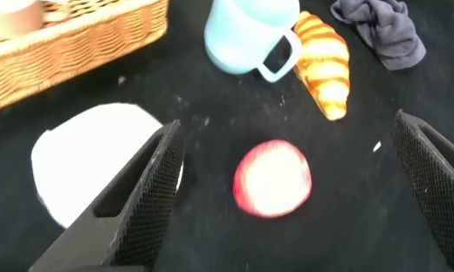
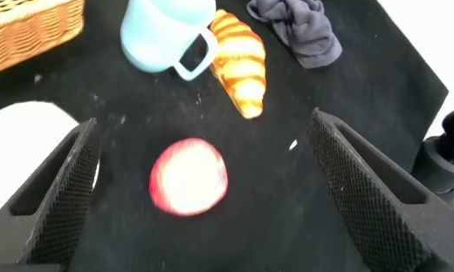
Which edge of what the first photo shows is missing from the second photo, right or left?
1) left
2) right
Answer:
1) left
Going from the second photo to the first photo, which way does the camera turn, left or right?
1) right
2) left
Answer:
2) left
